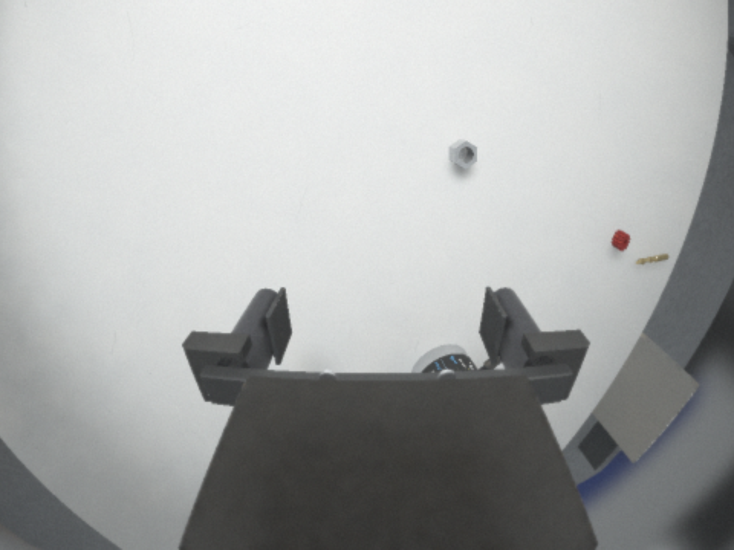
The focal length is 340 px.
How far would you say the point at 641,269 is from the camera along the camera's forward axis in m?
0.390

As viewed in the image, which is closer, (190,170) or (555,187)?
(190,170)

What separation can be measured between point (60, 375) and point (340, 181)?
34.8 centimetres

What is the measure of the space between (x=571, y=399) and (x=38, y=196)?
76.8 centimetres

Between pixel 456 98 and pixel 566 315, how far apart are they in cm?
30.6

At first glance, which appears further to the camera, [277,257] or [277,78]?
[277,257]

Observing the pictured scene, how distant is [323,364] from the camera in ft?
1.036

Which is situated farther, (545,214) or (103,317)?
(545,214)

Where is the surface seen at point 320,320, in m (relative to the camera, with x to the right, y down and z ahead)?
(-0.040, 0.039, 0.290)

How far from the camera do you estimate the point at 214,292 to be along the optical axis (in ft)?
0.827

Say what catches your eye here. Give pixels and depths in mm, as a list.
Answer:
- nut (470, 153): 241 mm
- gear (620, 240): 327 mm

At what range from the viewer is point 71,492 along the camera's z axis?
347 millimetres

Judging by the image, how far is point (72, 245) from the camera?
0.651ft

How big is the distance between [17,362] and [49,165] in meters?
0.236

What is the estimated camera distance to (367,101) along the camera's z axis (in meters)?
0.211

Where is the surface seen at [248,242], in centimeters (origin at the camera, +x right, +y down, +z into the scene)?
(-8.7, -2.4, 24.0)

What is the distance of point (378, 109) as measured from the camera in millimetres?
215

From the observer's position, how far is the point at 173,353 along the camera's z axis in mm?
269
